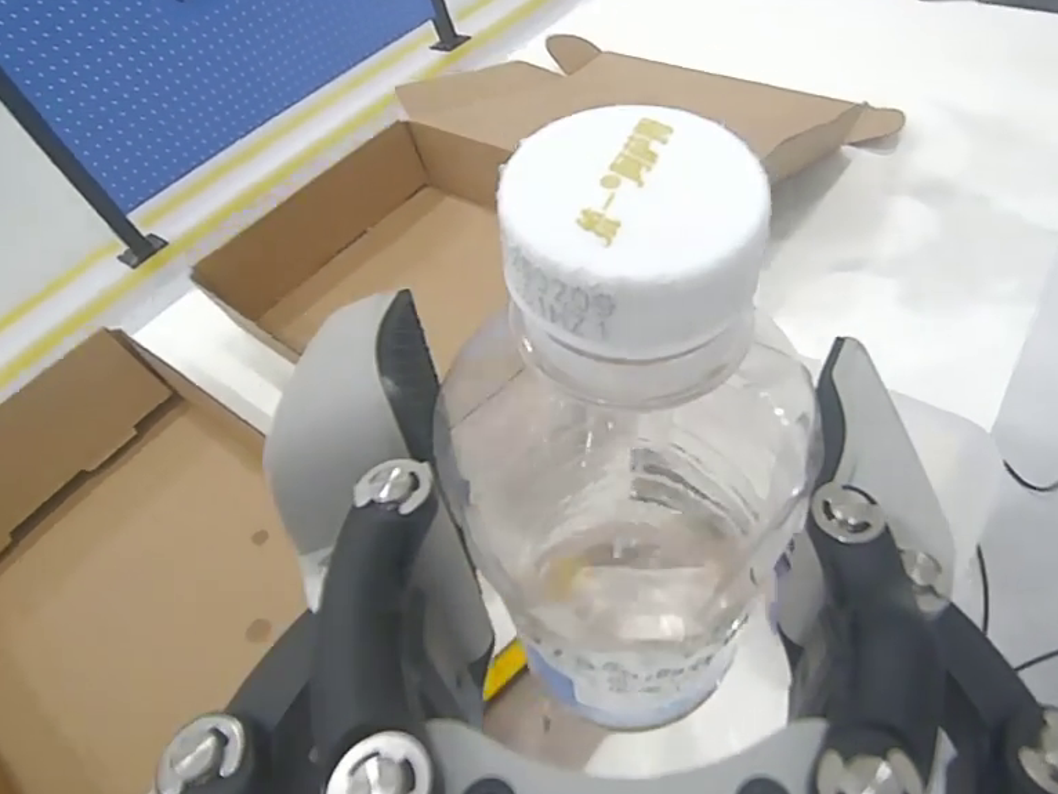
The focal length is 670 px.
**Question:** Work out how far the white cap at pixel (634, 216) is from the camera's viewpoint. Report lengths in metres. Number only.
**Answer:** 0.076

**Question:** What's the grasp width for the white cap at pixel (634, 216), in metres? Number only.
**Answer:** 0.031

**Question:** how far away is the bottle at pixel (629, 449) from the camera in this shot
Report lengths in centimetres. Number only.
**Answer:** 9.2

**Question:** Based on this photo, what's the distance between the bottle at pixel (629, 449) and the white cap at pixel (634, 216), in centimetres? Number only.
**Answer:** 3.3

